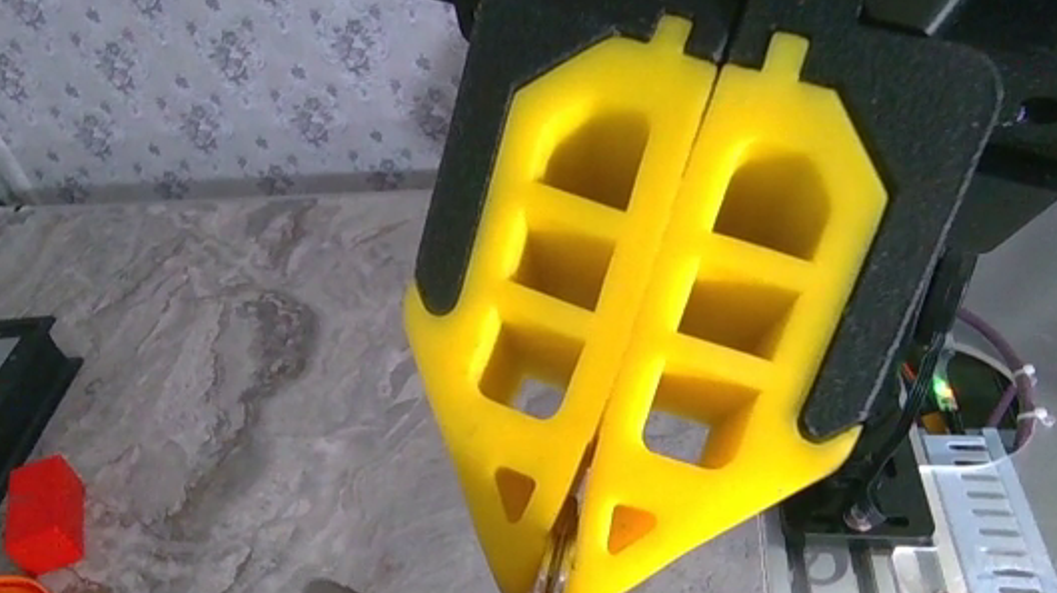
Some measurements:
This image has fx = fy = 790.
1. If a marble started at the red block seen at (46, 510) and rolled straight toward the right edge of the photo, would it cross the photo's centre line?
yes
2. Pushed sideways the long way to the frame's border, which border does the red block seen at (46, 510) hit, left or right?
right
